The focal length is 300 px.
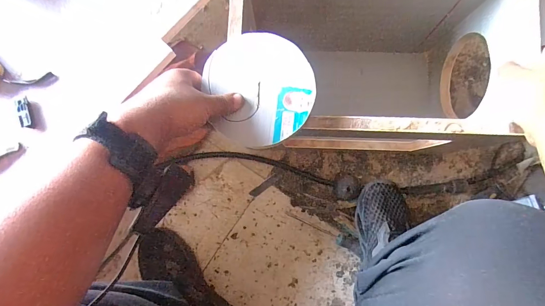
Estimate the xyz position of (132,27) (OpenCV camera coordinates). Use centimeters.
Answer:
(-23.5, -21.2, 50.7)

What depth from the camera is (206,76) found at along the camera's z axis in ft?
1.240

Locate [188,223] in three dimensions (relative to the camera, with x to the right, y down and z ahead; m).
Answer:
(-0.180, 0.152, 0.652)

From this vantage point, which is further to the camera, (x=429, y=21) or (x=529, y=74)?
(x=429, y=21)

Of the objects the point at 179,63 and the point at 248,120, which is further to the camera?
the point at 179,63

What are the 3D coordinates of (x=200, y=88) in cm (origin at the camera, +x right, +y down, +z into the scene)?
(-9.0, -8.1, 37.7)

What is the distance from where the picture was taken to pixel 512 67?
39.0 cm

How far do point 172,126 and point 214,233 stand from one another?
409mm

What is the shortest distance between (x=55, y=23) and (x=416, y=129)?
1.729 ft

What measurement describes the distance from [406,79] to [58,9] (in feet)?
2.081

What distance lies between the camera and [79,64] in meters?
0.455

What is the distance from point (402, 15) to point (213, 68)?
411mm

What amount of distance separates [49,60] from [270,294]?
569mm

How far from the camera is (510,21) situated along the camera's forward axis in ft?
1.340

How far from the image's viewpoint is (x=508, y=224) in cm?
17.3

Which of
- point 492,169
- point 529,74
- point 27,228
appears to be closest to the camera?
point 27,228

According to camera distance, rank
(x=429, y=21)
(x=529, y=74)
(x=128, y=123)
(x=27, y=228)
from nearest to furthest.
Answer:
(x=27, y=228) < (x=128, y=123) < (x=529, y=74) < (x=429, y=21)

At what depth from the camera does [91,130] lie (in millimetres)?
233

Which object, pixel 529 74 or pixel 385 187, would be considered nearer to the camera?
pixel 529 74

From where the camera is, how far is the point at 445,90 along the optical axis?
578 mm

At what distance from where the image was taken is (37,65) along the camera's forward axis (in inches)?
16.95

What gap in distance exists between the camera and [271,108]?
371 mm

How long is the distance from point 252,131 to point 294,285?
1.339 feet
